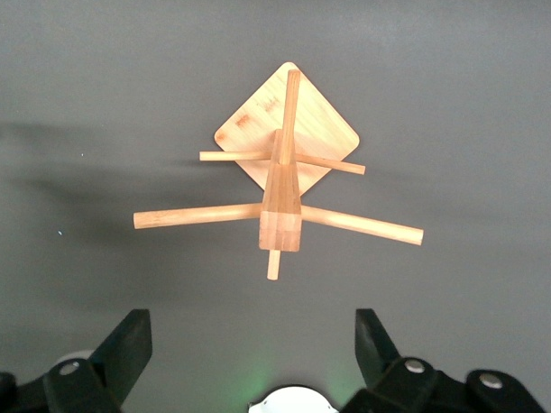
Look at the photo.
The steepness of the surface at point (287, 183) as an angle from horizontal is 88°.
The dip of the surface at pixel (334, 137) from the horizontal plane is 1°.
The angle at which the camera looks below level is 71°.
